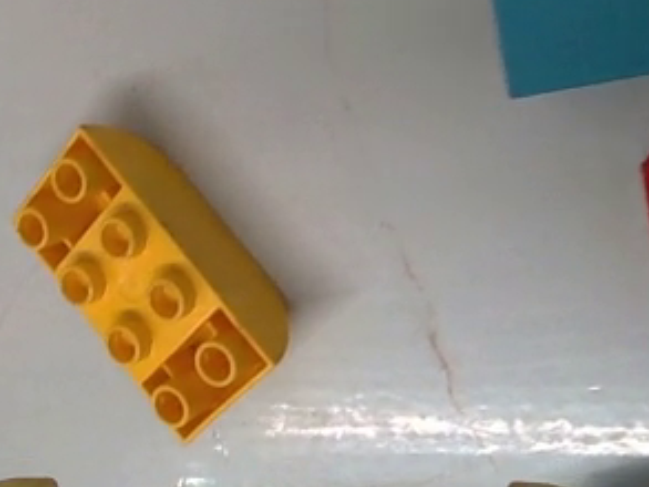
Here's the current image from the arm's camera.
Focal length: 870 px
[request] Moving a pointer rightward across the image, is the yellow brick at (138,251) reached after the light blue brick at (645,1)?
a) no
b) yes
[reply] a)
[request] If you guide a person facing the camera toward the yellow brick at (138,251) by clock directions, with 12 straight ahead, is it closer to 3 o'clock or 9 o'clock?
a) 3 o'clock
b) 9 o'clock
[reply] a)
